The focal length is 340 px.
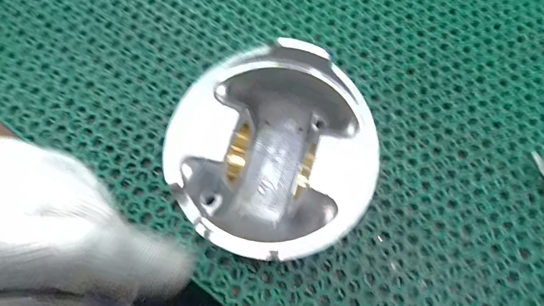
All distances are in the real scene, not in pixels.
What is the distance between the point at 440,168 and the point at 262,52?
0.568 ft

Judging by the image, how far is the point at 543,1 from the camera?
32.7cm

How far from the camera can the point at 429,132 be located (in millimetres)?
280

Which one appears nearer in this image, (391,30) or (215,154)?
(215,154)

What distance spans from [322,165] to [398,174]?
113 mm

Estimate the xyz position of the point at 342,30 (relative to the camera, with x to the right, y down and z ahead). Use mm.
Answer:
(63, -110, 309)

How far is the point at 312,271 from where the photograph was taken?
9.68 inches

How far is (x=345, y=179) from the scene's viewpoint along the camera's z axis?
0.583 feet

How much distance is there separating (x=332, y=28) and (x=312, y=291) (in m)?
0.222

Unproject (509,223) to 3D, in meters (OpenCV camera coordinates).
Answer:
(0.180, 0.053, 0.259)

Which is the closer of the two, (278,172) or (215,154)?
(215,154)

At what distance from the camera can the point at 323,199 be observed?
0.585 feet

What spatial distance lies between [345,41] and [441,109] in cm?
10.0

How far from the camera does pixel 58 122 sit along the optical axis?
0.273 meters

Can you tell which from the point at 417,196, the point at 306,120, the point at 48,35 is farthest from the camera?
the point at 48,35

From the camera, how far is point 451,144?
0.911 ft

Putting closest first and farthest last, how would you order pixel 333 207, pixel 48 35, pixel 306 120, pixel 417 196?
pixel 333 207 < pixel 306 120 < pixel 417 196 < pixel 48 35

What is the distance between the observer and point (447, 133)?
0.919 feet

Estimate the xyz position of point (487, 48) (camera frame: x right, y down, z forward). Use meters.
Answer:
(0.193, -0.094, 0.308)

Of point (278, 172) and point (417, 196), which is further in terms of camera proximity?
point (417, 196)

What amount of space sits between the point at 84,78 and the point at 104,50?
3.1 centimetres

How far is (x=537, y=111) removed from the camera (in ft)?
0.950

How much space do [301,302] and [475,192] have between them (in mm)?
157
